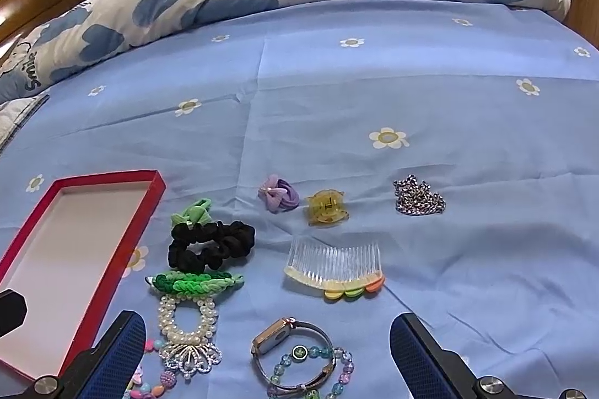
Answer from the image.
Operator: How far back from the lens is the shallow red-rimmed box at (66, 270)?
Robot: 36cm
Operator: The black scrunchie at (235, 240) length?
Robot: 8cm
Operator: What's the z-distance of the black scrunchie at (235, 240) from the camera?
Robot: 31cm
